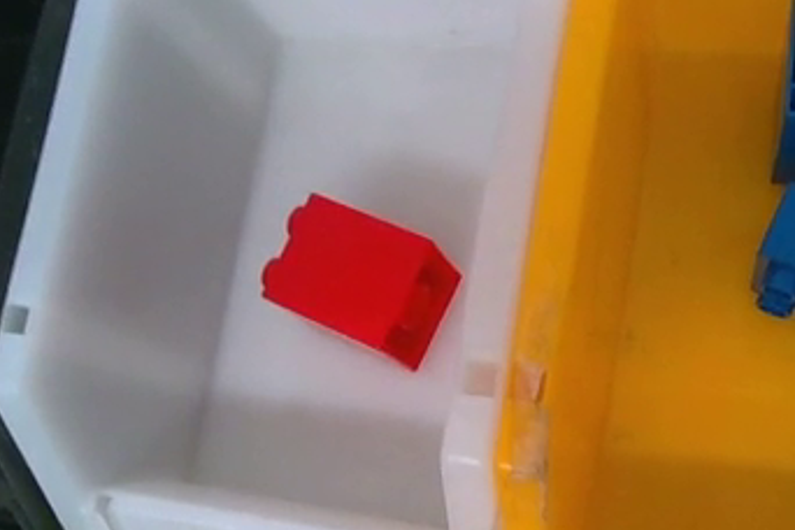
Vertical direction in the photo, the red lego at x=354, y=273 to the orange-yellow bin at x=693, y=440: down.
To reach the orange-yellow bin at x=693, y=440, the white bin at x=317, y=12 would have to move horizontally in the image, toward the right.
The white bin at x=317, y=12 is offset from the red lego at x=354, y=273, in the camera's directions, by 15mm left, 83mm up and 33mm forward.
